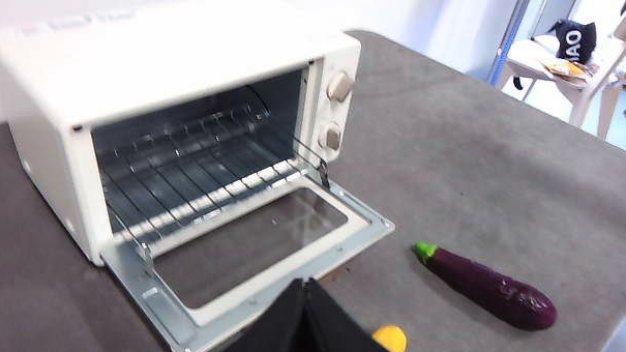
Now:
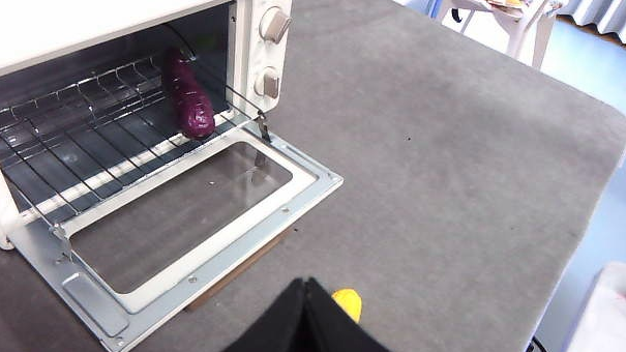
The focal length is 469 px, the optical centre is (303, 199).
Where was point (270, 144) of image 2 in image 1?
[329, 190]
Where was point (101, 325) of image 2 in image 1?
[173, 334]
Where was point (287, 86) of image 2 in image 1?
[347, 141]
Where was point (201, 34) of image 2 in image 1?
[275, 93]
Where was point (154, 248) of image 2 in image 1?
[220, 276]
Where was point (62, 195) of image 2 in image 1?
[150, 220]
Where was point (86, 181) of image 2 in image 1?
[170, 211]
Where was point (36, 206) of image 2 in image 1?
[129, 228]
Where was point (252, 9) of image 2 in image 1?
[322, 74]
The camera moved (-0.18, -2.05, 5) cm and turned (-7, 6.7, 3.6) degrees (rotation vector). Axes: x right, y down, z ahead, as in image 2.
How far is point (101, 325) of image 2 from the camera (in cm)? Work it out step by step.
In image 1: (173, 334)
Lens distortion: small
Without the rotation = (173, 334) rotated by (7, -6.7, -3.6) degrees = (124, 287)
Shift in y = 287 − 325 = -38 px
Pixels from centre = 287 − 199 = 88 px
Depth = (focal length × move down − pixels from centre × move ahead) ÷ shift = (469 × (-2.05) − 88 × 5) ÷ (-38) = (-961.45 − 440) ÷ (-38) = -1401.45 ÷ (-38) = 36.9 cm
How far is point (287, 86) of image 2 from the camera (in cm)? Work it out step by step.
In image 1: (347, 141)
Lens distortion: small
Without the rotation = (347, 141) rotated by (7, -6.7, -3.6) degrees = (287, 81)
Shift in y = 81 − 86 = -5 px, too small to triangulate
Depth ≈ 71.5 cm
